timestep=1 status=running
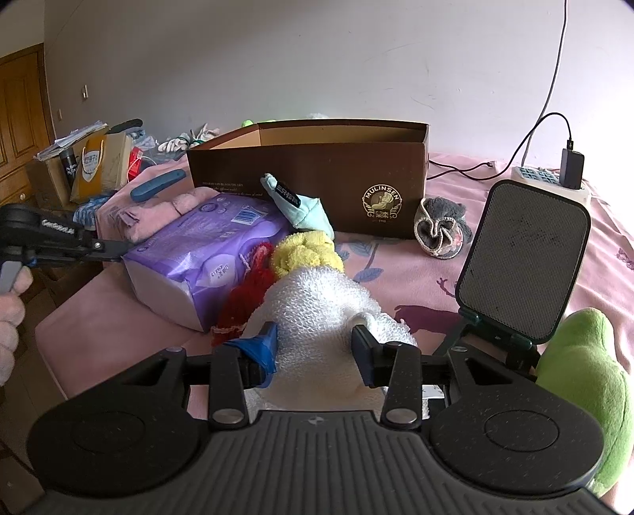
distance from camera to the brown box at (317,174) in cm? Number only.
31
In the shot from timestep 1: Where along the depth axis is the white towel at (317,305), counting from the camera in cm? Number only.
14
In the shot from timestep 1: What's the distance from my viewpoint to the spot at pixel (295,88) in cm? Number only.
72
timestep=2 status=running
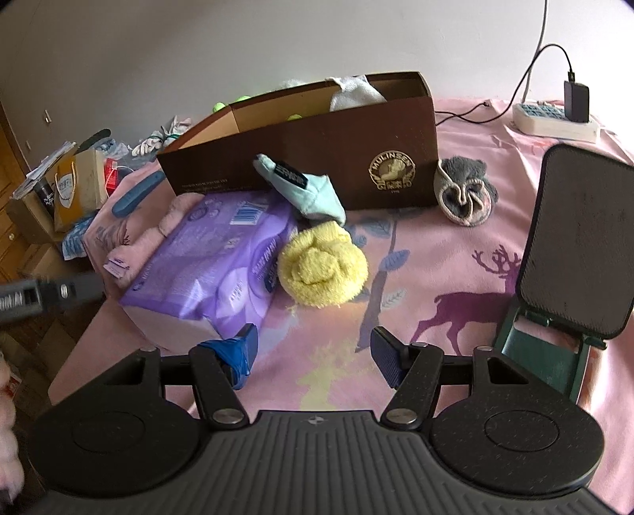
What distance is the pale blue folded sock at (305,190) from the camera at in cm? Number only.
21
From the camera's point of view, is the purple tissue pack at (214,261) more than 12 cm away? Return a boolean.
True
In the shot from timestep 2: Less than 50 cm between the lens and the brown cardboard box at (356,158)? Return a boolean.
True
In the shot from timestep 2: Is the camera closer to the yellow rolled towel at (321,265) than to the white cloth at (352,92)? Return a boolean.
True
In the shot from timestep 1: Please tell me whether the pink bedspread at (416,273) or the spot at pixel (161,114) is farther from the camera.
spot at pixel (161,114)
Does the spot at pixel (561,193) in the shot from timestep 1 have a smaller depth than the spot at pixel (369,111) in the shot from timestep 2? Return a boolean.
False
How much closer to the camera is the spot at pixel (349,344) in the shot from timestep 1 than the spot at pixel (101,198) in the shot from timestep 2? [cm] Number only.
52
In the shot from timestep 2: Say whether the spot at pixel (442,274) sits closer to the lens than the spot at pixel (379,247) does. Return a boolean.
True
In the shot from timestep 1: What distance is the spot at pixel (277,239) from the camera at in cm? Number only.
28
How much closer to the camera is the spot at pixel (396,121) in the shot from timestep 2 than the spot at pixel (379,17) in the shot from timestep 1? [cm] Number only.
30
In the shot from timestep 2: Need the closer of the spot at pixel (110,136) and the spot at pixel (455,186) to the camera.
spot at pixel (455,186)
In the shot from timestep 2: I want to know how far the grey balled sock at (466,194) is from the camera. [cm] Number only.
21
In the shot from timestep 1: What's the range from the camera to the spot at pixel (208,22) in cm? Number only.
68
